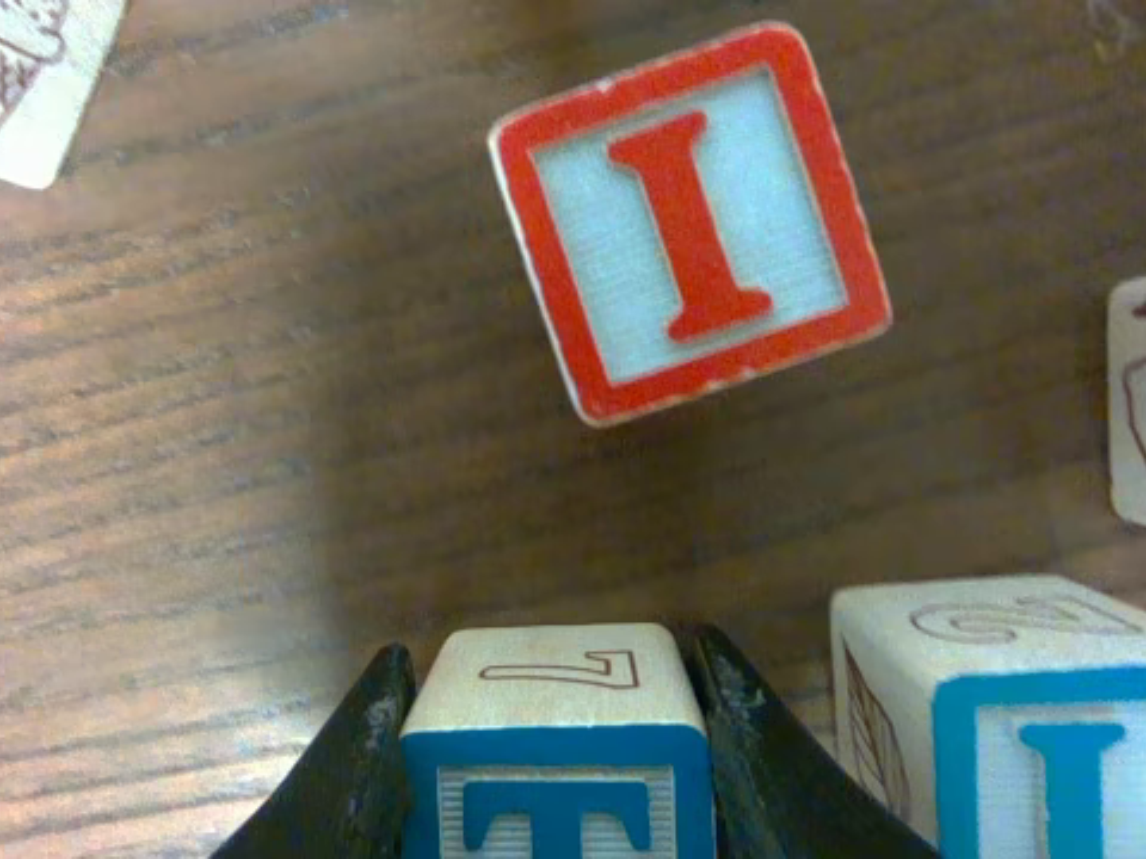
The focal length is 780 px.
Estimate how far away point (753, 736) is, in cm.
6.8
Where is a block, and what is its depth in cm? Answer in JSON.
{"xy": [674, 177], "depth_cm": 6.9}
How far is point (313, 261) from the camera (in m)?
0.102
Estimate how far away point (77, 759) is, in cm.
10.8
